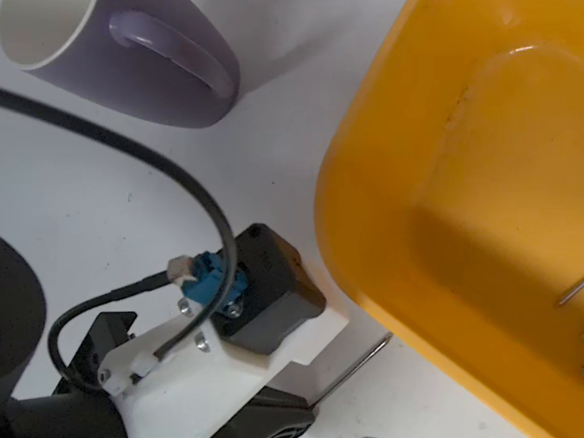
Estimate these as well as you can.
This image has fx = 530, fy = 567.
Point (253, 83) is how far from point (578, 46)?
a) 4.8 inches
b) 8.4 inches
b
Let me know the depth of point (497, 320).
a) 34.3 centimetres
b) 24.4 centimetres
b
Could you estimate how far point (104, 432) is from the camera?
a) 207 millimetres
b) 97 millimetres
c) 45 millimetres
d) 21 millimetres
a
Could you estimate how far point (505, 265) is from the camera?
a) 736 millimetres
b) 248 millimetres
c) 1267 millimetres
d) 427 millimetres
b
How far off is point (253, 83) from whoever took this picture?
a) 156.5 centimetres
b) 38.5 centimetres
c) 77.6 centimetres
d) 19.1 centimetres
b
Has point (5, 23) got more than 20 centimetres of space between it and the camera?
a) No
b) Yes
b
